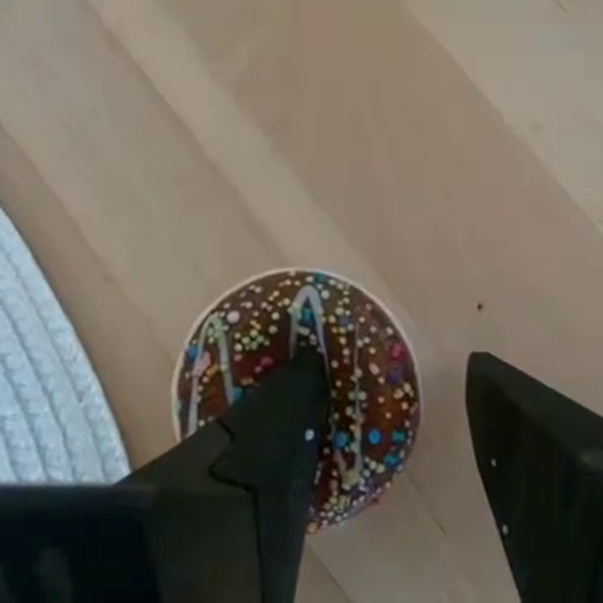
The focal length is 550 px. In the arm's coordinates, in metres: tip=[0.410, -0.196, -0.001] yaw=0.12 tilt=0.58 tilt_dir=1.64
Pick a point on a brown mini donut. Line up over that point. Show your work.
Brown mini donut: at (293, 310)
Spot straight below the gripper: (394, 389)
Gap right in the image ~ -0.019 m
Gap up in the image ~ 0.014 m
Image right, in the arm's axes = (cos(yaw), sin(yaw)) = (cos(0.12), sin(0.12)) = (0.993, 0.120)
Image up, in the arm's axes = (-sin(yaw), cos(yaw)) = (-0.120, 0.993)
Move = gap right * image right + gap up * image up = -0.019 * (0.993, 0.120) + 0.014 * (-0.120, 0.993) = (-0.021, 0.012) m
New position = tip + move = (0.410, -0.196) + (-0.021, 0.012) = (0.389, -0.184) m
Distance to move = sqrt((-0.021)**2 + 0.012**2) = 0.024 m
Already lined up (within 0.02 m)? 0.024 >= 0.02, so no
